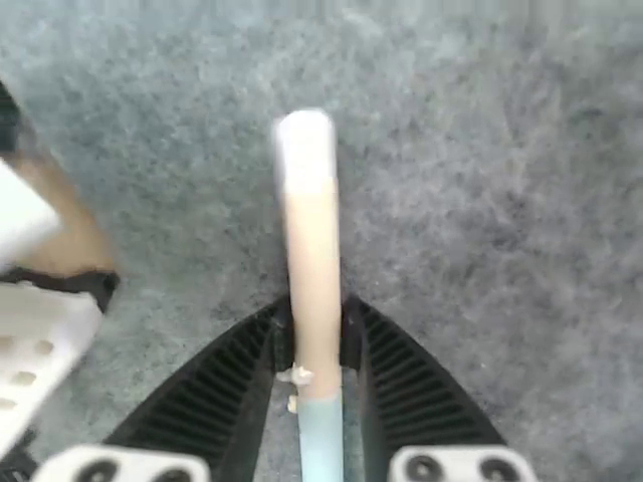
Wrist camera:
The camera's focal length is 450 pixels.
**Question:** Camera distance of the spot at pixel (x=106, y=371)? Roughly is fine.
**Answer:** 17cm

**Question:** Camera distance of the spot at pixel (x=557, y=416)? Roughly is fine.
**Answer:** 16cm

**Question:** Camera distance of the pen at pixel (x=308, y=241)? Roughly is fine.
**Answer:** 13cm

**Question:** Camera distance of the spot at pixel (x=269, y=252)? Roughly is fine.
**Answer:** 15cm

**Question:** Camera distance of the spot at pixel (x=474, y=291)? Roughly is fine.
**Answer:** 15cm

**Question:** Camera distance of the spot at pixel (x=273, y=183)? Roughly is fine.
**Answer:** 14cm

